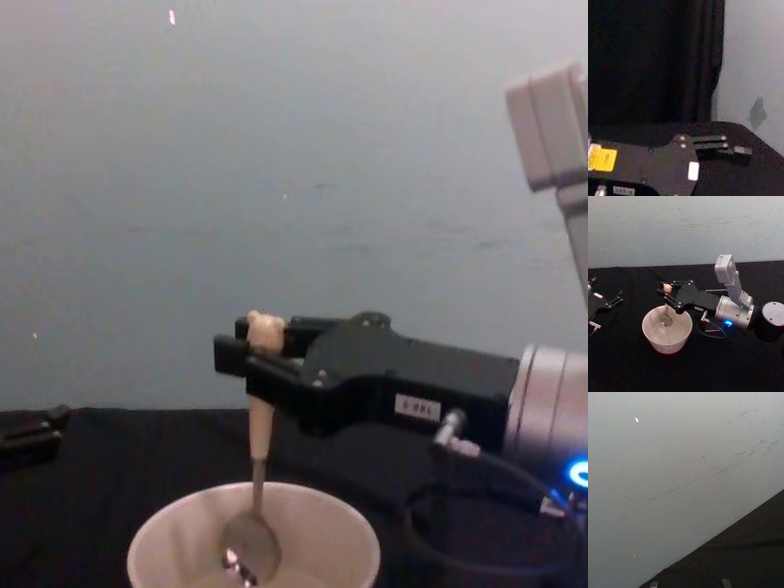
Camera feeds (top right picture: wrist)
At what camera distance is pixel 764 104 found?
0.762 metres

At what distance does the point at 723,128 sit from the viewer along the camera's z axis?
0.830 meters

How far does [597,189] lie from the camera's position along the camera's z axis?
12.59 inches

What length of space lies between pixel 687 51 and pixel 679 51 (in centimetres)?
3.4

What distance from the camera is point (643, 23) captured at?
949mm

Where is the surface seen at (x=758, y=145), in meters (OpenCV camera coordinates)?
(0.144, 0.095, 0.736)

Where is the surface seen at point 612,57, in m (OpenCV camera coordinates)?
(-0.172, -0.096, 0.950)

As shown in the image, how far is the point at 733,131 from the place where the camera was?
2.667 ft

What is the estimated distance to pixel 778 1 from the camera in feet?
2.302

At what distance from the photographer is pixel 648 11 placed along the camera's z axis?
0.944 metres

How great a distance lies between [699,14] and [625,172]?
0.658 meters

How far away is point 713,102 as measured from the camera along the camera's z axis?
1.013 metres

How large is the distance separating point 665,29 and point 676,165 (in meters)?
0.680

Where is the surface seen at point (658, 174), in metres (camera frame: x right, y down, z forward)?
(-0.022, 0.064, 0.320)

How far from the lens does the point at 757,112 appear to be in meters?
0.790

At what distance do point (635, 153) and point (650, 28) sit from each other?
0.657 m

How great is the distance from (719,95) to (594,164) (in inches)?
26.85

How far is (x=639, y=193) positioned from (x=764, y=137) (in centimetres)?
49.1
